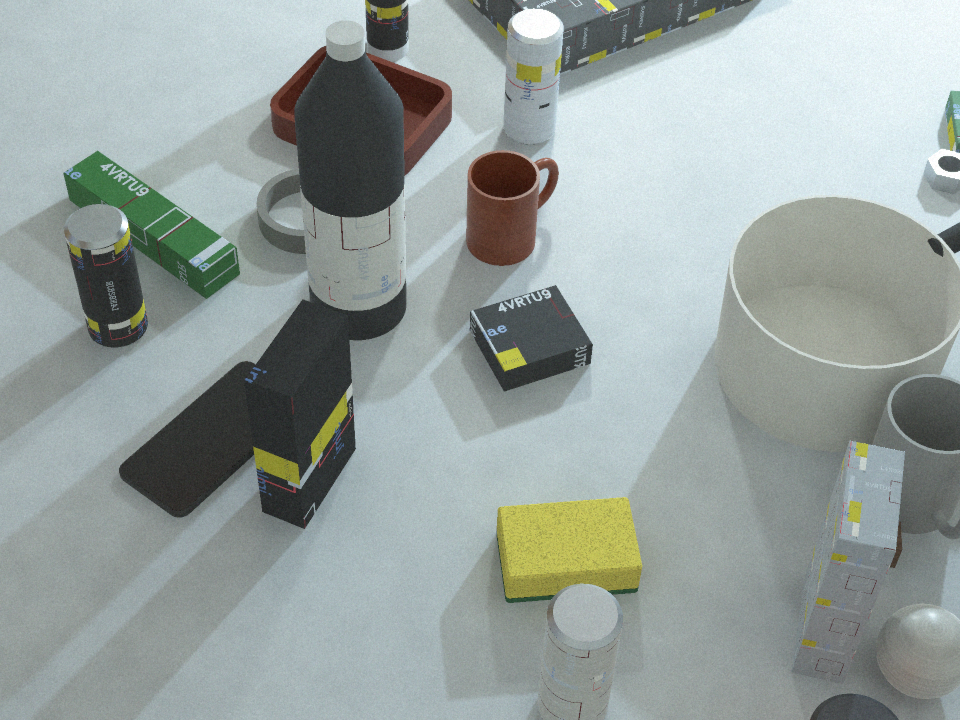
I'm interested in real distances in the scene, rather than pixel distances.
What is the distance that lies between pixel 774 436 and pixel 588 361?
0.576 ft

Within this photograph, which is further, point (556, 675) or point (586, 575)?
point (586, 575)

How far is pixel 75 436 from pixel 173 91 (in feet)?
1.47

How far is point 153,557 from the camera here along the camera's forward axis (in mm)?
1293

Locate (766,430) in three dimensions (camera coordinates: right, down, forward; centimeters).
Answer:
(24.7, 6.1, 138.9)

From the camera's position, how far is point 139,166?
1.59 m

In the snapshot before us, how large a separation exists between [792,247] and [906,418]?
0.21 metres

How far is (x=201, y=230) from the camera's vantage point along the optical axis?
147.8 centimetres

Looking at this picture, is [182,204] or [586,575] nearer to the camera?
[586,575]

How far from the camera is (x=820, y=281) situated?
1.49 metres

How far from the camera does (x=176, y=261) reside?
4.821 feet

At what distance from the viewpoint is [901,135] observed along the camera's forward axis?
1.64 meters

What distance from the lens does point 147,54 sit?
5.565 feet

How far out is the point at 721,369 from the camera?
1.42 m

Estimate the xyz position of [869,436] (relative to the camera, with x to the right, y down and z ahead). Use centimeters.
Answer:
(33.0, 6.5, 136.6)

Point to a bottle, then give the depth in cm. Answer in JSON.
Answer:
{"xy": [353, 186], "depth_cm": 130.2}

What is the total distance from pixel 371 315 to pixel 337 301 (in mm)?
34

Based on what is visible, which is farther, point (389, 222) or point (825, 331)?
point (825, 331)

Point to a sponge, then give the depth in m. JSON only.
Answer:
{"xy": [567, 548], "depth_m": 1.264}
